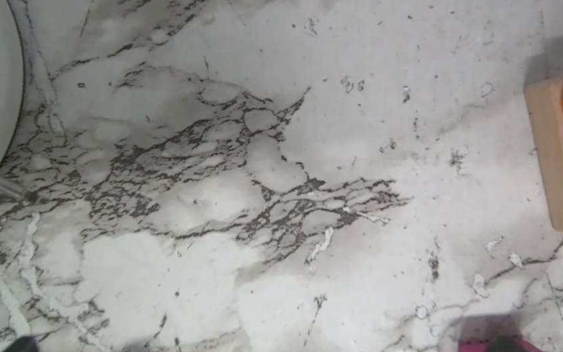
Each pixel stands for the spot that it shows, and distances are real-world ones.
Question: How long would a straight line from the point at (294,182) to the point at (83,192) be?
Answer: 0.079 metres

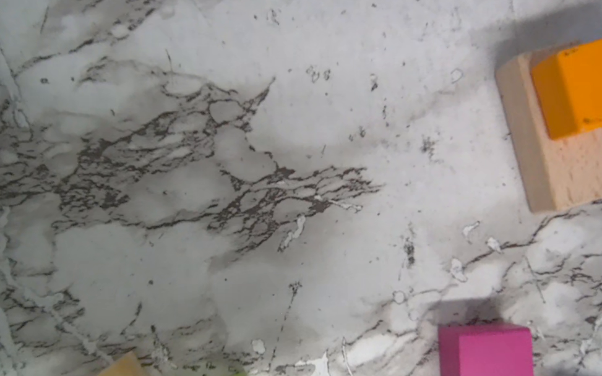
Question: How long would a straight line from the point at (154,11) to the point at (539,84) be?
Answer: 0.149 metres

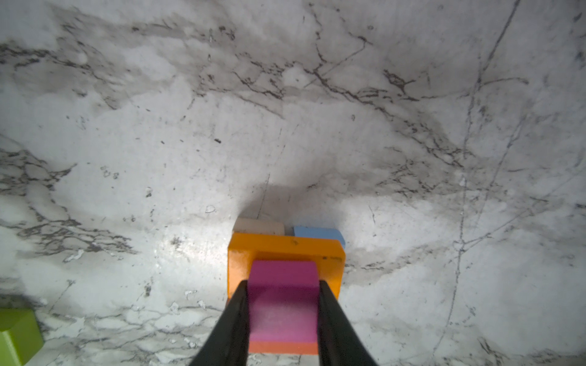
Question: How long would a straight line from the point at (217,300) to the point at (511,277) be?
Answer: 0.203 metres

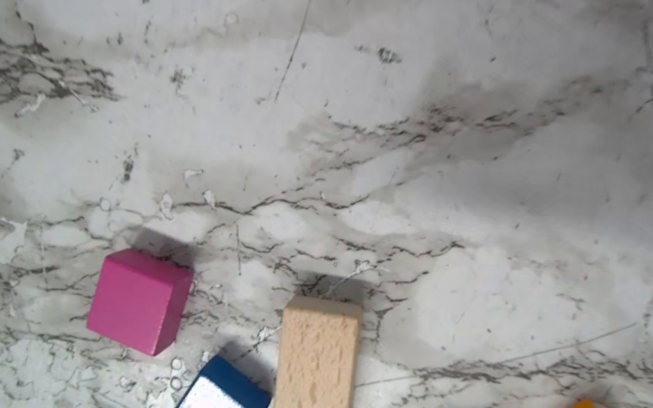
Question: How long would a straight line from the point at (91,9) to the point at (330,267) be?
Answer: 0.137 metres

